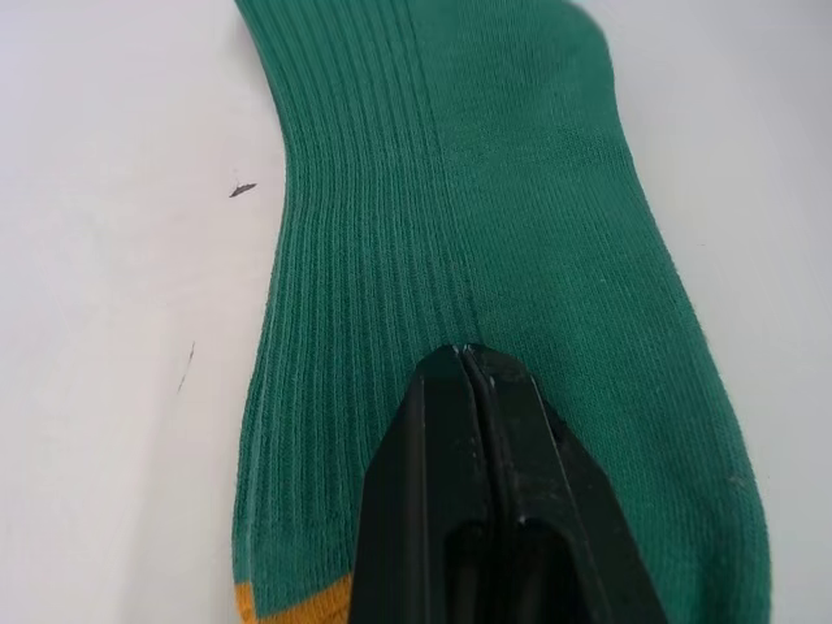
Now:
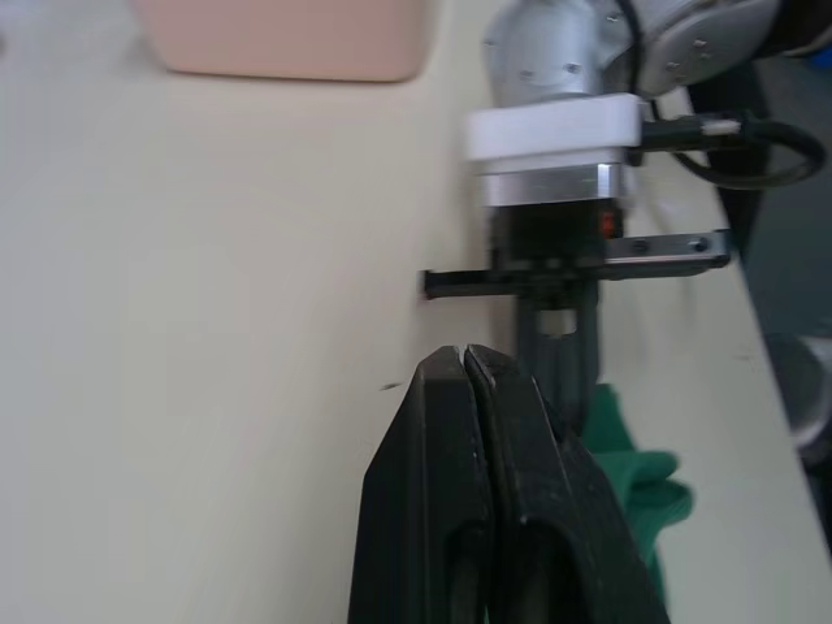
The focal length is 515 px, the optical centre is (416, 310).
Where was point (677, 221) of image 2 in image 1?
out of view
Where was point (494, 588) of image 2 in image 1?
on the gripper
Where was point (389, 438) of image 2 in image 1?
on the gripper
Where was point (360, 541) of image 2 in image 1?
on the gripper
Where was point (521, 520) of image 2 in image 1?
on the gripper
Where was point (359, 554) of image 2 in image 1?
on the gripper
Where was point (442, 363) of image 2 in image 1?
on the gripper
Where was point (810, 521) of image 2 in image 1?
out of view
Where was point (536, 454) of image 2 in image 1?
on the gripper
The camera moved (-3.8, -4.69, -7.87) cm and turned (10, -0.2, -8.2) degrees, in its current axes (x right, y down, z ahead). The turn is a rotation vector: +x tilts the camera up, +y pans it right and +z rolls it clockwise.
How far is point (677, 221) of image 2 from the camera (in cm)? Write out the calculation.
Same point in image 1: out of view, so can't triangulate
Estimated depth ≈ 30.6 cm
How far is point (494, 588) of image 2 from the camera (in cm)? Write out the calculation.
Same point in image 1: it moves with the camera, so can't triangulate
Estimated depth ≈ 5.9 cm
